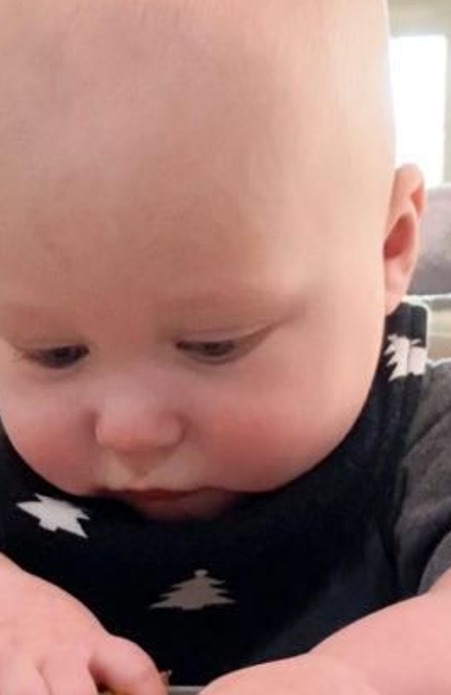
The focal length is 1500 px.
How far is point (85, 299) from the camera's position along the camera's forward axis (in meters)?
0.58

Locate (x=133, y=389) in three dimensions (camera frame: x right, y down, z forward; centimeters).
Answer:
(-4, 2, 61)

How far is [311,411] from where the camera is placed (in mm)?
642

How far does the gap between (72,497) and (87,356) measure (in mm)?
152

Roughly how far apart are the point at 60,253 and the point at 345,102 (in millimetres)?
137

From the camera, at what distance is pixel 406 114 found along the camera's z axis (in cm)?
654

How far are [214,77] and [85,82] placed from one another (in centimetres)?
5

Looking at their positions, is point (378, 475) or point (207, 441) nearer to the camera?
point (207, 441)

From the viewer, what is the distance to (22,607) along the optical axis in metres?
0.61

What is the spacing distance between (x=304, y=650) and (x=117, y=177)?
31 centimetres

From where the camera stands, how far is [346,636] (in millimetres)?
549

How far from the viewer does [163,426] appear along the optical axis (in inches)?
24.3

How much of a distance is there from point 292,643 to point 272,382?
0.64ft

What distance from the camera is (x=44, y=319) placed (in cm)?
60

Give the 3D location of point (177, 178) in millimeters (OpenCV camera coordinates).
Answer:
(-18, -62, 565)

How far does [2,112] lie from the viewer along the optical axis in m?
0.59

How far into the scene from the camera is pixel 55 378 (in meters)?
0.63

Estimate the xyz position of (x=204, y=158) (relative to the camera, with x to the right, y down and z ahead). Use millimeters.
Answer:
(-8, -70, 567)

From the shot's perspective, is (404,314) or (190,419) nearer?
(190,419)

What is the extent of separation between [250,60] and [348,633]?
22 cm
